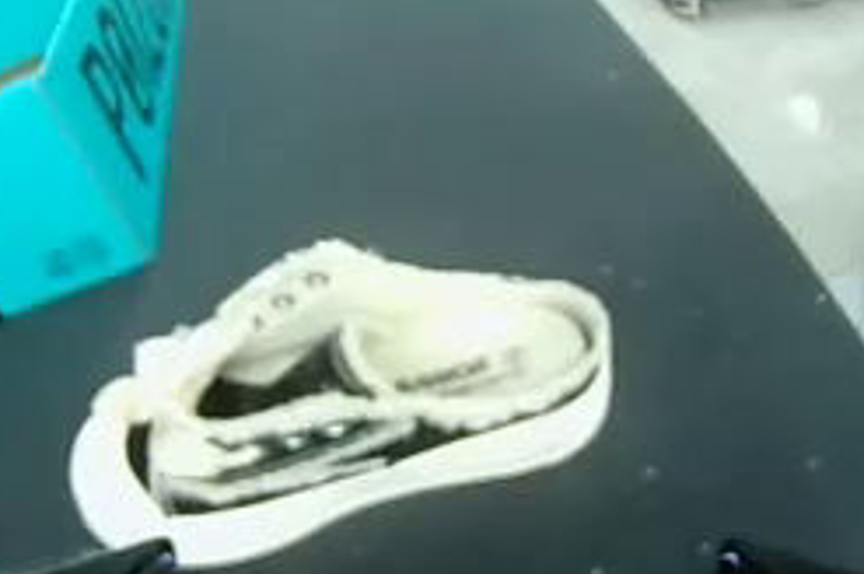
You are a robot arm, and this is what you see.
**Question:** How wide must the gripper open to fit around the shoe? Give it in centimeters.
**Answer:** roughly 11.3 centimeters

